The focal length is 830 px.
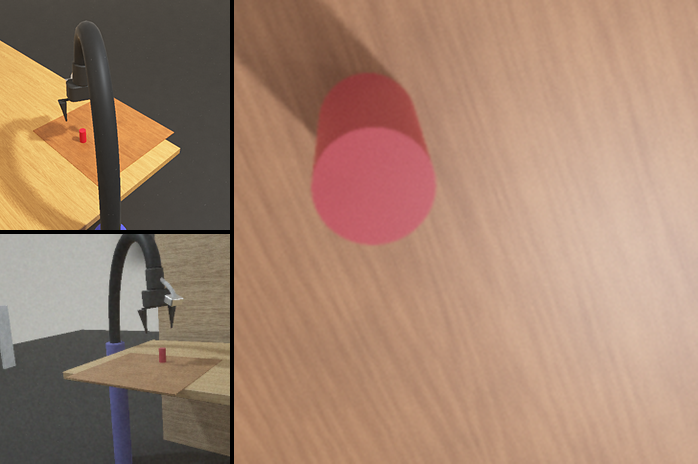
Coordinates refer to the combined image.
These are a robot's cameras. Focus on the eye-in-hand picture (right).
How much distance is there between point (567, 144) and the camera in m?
0.217

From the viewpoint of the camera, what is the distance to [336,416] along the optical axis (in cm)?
24.0

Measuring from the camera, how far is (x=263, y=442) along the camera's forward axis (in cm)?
24.0

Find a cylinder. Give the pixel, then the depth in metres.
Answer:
[371,162], 0.159 metres

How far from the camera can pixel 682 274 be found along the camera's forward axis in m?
0.236

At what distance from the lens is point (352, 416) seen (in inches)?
9.47

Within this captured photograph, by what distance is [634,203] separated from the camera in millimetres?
226
